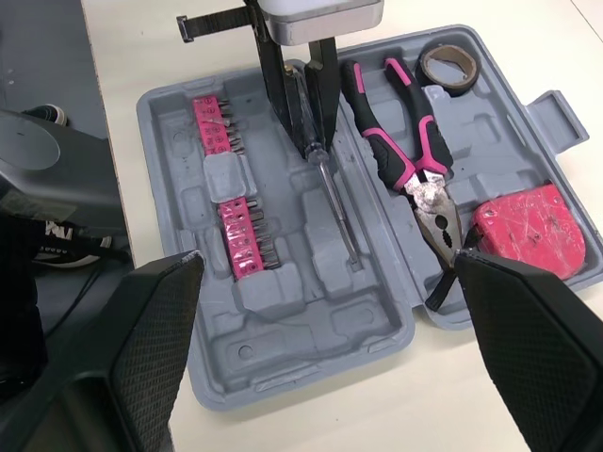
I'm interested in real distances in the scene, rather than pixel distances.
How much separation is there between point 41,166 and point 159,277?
312mm

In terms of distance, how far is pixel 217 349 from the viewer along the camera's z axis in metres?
0.194

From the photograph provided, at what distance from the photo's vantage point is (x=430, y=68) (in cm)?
26.5

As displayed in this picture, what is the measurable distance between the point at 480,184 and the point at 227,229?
160 mm

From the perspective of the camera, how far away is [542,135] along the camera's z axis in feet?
0.789

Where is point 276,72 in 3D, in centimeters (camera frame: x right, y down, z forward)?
(-1.4, -8.1, 19.1)

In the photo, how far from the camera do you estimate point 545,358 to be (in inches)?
2.58

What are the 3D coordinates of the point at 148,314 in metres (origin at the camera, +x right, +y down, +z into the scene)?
(-0.028, 0.015, 0.066)

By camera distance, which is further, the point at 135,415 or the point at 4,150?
the point at 4,150

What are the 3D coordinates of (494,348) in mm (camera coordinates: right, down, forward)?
(43, 27, 83)

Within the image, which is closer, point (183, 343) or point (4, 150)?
point (183, 343)

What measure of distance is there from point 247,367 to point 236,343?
14 mm

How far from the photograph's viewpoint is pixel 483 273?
0.286 feet

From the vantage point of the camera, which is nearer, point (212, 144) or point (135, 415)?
point (135, 415)

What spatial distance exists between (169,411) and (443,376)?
0.169m

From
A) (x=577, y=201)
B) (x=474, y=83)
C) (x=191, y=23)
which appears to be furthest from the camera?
(x=474, y=83)

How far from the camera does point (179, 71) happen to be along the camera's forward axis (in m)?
0.265

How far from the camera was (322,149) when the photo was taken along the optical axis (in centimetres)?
22.5

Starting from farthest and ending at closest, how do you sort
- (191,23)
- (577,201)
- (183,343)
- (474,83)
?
(474,83)
(577,201)
(191,23)
(183,343)

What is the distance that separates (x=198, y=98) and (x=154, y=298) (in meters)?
0.203

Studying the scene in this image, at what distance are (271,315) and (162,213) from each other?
8.7 centimetres

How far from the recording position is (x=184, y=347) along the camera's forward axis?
85 mm

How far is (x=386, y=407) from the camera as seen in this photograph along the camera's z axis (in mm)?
194
